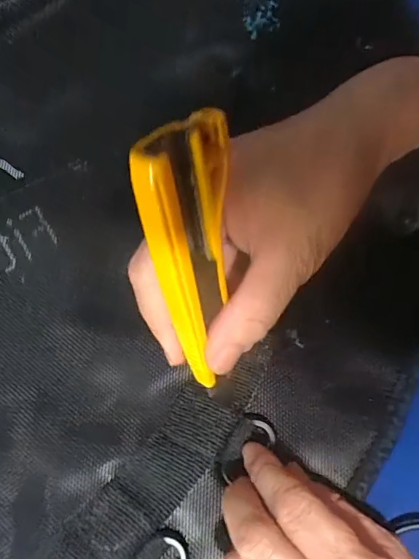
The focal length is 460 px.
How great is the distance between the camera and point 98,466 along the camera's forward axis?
259mm

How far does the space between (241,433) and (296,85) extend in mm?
243

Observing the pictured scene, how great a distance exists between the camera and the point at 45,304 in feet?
0.94

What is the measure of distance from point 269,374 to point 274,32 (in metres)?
0.24

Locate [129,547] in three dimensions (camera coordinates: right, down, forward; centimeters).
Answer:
(-4.3, 14.6, 24.4)

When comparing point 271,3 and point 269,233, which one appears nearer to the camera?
point 269,233

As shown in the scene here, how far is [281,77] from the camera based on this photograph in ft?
1.07

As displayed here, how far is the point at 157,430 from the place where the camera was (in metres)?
0.27

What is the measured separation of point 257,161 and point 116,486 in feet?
0.64

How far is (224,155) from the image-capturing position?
0.533 ft

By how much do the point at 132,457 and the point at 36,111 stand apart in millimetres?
298

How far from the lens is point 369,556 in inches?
7.78

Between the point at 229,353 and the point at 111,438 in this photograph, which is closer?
the point at 229,353

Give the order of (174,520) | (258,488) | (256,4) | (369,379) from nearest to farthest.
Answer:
(258,488), (174,520), (369,379), (256,4)

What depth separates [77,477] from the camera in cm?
25.5

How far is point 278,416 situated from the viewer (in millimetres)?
279

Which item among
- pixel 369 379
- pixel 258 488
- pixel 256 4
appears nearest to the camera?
pixel 258 488

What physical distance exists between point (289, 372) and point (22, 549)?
18.0 centimetres

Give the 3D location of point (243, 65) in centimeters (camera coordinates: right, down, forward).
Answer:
(2.5, -15.5, 33.3)

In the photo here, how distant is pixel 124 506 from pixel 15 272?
0.16 meters

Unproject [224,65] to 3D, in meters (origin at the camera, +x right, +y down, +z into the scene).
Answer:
(0.011, -0.156, 0.335)

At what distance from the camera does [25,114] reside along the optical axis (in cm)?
39.3
